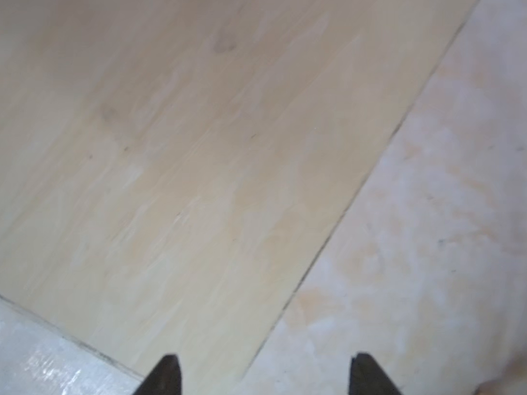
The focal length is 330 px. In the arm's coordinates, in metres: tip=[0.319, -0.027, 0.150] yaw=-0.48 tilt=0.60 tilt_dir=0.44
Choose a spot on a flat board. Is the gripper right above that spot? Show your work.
Flat board: pixel (147, 103)
Where the gripper would land: (185, 268)
Gap right in the picture ≈ -0.025 m
Gap up in the picture ≈ 0.103 m
Picture right, in the arm's axes = (cos(yaw), sin(yaw)) = (cos(-0.48), sin(-0.48)) = (0.887, -0.462)
Picture up, in the arm's axes = (-sin(yaw), cos(yaw)) = (0.462, 0.887)
Move = gap right × picture right + gap up × picture up = -0.025 × (0.887, -0.462) + 0.103 × (0.462, 0.887) = (0.025, 0.103) m
New position = tip + move = (0.319, -0.027) + (0.025, 0.103) = (0.344, 0.076) m
Length of the move = √(0.025² + 0.103²) = 0.106 m
Lined up (within 0.02 m)? 0.106 ≥ 0.02, so no
